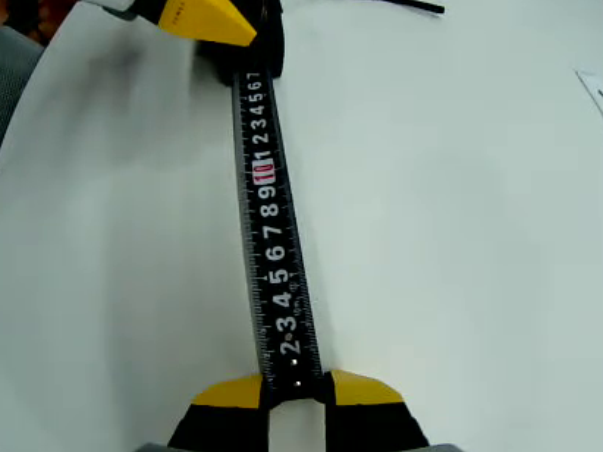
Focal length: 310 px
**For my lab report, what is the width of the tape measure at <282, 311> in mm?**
22

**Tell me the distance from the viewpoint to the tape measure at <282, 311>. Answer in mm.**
113

